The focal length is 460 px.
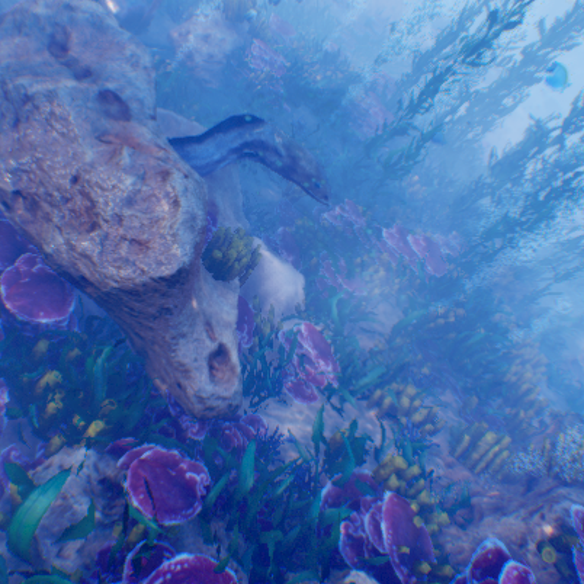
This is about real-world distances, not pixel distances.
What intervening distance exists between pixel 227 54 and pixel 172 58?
1.46 meters

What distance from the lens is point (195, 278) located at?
19.7ft

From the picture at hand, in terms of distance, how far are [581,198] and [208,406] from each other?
30.2ft

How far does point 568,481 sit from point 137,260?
6.45 m

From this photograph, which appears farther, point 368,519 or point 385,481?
point 385,481

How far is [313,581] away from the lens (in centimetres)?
503

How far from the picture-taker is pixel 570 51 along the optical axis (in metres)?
40.3

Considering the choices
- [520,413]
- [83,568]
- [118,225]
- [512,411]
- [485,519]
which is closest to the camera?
[83,568]

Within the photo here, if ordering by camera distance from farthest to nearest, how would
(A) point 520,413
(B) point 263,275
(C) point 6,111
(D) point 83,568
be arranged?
1. (A) point 520,413
2. (B) point 263,275
3. (C) point 6,111
4. (D) point 83,568

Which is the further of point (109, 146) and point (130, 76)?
point (130, 76)

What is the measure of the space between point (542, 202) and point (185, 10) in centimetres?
1121

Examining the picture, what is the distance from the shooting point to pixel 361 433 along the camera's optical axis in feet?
23.6

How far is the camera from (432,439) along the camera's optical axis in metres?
7.71

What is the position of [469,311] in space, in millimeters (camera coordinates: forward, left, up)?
(11037, -4019, -384)

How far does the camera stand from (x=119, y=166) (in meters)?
5.13

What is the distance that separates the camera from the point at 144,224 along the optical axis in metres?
5.03

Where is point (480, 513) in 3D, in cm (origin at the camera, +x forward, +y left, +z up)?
(646, -238, -280)

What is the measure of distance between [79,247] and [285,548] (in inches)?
158

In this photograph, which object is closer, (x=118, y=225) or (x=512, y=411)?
(x=118, y=225)

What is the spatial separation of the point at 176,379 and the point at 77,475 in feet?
5.05

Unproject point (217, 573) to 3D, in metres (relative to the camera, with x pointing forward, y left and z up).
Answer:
(4.15, 0.66, -2.36)

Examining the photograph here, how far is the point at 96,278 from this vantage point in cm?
497

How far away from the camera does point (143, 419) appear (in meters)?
6.12
